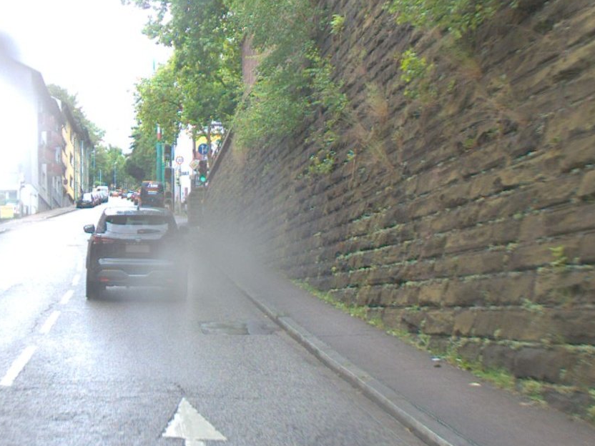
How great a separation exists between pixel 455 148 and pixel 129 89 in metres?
52.0

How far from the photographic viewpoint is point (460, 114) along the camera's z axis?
44.9ft

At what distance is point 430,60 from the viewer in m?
15.1

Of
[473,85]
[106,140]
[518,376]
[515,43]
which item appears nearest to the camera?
[518,376]

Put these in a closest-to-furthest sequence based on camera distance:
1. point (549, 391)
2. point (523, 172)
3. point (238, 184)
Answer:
point (549, 391), point (523, 172), point (238, 184)

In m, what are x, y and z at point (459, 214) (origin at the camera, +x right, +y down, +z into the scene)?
(1.76, -0.09, 12.96)

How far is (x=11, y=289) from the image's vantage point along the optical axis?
71.4 ft

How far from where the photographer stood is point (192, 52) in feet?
146

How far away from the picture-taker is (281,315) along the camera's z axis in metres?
17.3

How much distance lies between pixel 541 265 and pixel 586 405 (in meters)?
1.70

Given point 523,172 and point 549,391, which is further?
point 523,172

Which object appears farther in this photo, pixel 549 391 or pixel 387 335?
pixel 387 335

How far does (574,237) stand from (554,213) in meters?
0.53

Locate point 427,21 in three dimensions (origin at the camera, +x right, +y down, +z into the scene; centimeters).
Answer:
(175, -263, 1610)

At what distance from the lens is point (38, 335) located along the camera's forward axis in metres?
14.2

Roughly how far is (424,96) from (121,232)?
6.81 m

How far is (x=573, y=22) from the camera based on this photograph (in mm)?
10503

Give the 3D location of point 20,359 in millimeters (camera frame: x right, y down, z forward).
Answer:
(-2922, 1380, 11982)

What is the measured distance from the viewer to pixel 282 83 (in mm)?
26841

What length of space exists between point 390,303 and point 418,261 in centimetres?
120

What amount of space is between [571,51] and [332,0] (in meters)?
16.0

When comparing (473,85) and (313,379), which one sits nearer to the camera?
(313,379)

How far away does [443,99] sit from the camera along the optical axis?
14424 mm
